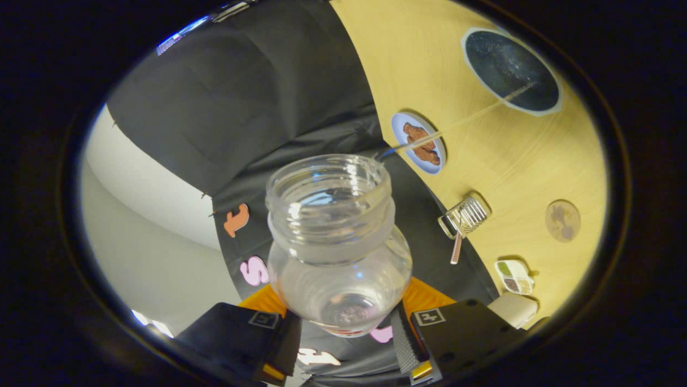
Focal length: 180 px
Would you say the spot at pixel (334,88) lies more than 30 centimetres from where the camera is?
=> yes
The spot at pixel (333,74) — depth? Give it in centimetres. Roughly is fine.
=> approx. 72 centimetres
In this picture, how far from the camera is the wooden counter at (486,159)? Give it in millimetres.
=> approx. 238 millimetres
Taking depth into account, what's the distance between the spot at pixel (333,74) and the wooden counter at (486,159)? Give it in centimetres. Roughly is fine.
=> approx. 84 centimetres
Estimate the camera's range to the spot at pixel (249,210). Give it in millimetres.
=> approx. 1067 millimetres
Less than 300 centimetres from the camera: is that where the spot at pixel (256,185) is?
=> yes
